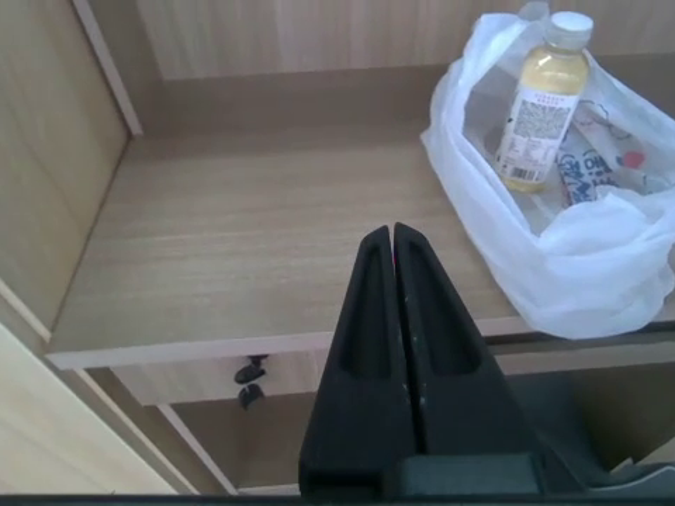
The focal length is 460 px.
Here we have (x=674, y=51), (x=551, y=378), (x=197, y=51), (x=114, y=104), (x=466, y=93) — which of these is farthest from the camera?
(x=551, y=378)

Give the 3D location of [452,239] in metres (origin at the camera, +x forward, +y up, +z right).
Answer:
(0.479, 0.013, 0.120)

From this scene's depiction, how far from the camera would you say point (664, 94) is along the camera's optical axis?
660mm

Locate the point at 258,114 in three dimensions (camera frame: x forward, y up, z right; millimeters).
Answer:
(625, 185, -105)

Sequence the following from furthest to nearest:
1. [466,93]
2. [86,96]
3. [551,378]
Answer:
[551,378] → [86,96] → [466,93]

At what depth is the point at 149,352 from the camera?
0.409m

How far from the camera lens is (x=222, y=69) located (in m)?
0.681

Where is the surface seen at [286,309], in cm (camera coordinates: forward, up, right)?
(42.5, -5.3, -4.6)

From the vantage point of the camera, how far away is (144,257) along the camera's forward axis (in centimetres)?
46.8

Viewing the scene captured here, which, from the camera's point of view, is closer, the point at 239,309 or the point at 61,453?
the point at 239,309

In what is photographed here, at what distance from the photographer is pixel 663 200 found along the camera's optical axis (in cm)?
37.9

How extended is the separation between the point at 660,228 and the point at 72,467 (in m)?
0.690

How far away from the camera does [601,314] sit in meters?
0.373

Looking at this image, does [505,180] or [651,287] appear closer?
[651,287]

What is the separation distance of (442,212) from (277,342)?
0.228 meters

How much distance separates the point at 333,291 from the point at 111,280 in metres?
0.216

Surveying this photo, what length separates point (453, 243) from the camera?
477mm

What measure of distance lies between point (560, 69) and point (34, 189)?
1.587 feet

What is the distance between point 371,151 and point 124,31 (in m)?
0.335

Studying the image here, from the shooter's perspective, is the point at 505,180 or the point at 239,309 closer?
the point at 239,309

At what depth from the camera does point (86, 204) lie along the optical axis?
48.9 centimetres

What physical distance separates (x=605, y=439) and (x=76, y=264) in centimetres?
105.8

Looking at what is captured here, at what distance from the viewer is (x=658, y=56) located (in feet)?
2.399
